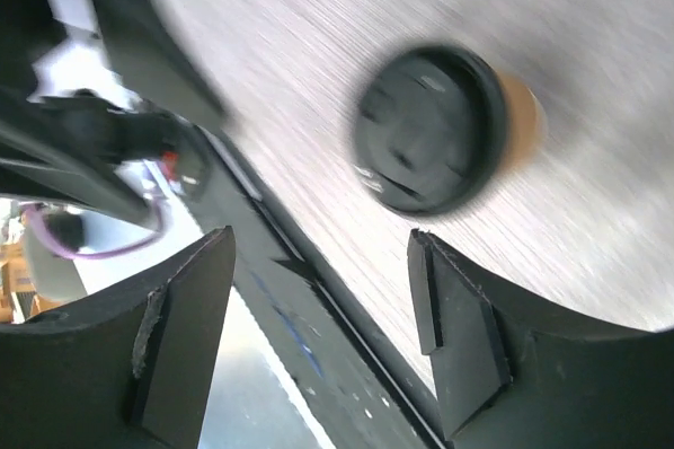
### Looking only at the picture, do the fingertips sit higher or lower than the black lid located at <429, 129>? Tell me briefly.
The fingertips are lower in the picture.

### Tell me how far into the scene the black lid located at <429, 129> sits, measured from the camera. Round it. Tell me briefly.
Estimated at 20 centimetres.

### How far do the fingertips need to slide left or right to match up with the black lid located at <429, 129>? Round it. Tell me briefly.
5 centimetres to the right, more or less.

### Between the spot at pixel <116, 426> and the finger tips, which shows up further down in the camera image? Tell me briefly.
The spot at pixel <116, 426> is further down in the camera image.

